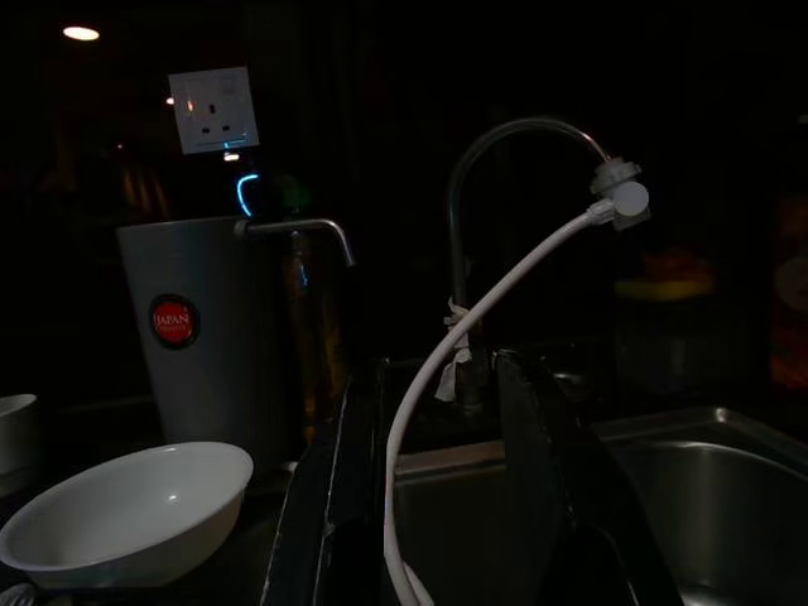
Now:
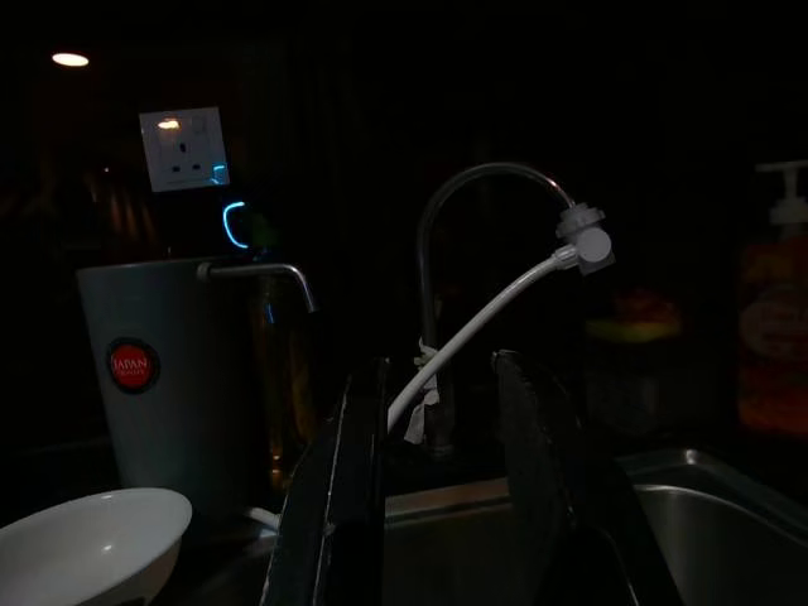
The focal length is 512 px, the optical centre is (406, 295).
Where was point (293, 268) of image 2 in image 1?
[331, 222]
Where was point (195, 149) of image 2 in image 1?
[224, 110]
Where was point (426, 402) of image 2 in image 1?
[457, 360]
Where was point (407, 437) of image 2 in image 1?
[437, 395]
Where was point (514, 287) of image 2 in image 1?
[549, 242]
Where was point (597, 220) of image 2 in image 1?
[634, 174]
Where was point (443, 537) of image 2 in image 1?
[476, 489]
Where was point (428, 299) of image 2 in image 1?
[459, 259]
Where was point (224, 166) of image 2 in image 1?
[253, 126]
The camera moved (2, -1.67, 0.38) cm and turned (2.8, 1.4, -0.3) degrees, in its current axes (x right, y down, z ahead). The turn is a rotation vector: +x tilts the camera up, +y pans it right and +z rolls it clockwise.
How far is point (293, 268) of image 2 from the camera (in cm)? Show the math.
Same point in image 1: (331, 222)
Lens distortion: small
With the camera's turn undone = (331, 222) rotated by (-2.8, -1.4, 0.3) degrees = (319, 247)
Parallax in x = 319 - 293 = 26 px
Pixels from centre = 319 - 406 = -87 px
Depth = (focal length × move right - pixels from centre × move ahead) / parallax = (512 × 2 - (-87) × 0.38) / 26 = (1024 - (-33.06)) / 26 = 1057.06 / 26 = 40.7 cm
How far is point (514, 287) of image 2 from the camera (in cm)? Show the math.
Same point in image 1: (549, 242)
Lens distortion: small
With the camera's turn undone = (549, 242) rotated by (-2.8, -1.4, 0.3) degrees = (535, 268)
Parallax in x = 535 - 514 = 21 px
Pixels from centre = 535 - 406 = 129 px
Depth = (focal length × move right - pixels from centre × move ahead) / parallax = (512 × 2 - 129 × 0.38) / 21 = (1024 - 49.02) / 21 = 974.98 / 21 = 46.4 cm
